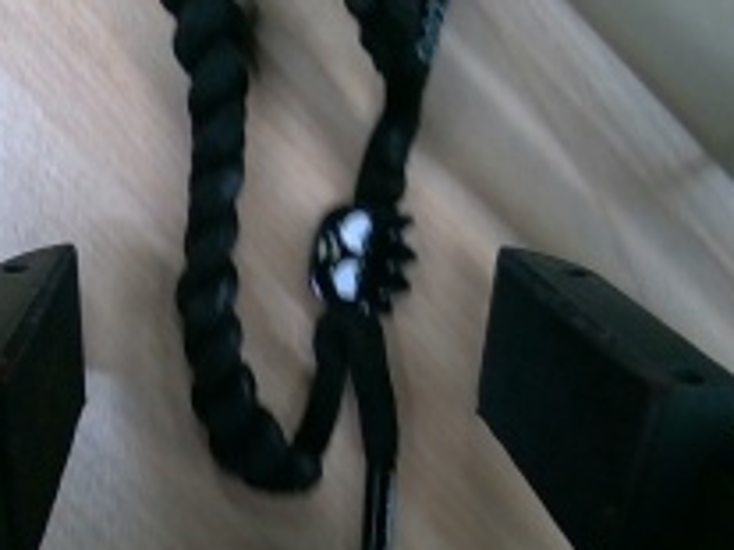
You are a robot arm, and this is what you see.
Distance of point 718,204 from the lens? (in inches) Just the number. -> 4.5
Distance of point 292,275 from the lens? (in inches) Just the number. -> 4.3
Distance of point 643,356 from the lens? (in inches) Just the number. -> 2.9
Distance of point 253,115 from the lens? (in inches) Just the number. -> 4.2
